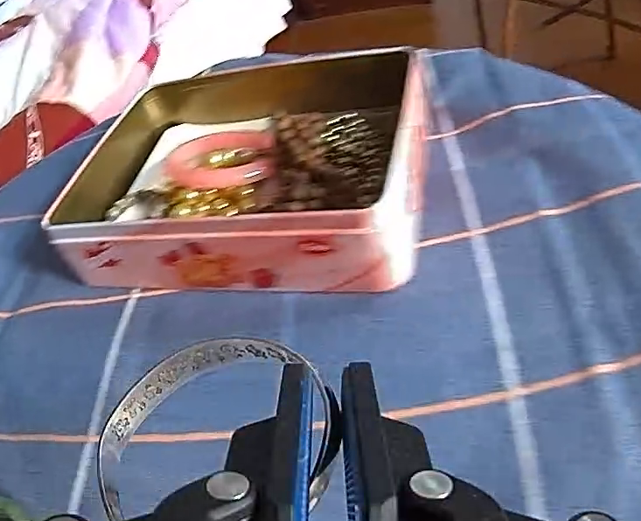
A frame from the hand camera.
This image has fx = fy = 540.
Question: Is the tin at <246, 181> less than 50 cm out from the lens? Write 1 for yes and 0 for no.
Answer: 1

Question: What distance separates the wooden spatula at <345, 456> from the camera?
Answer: Not in the image

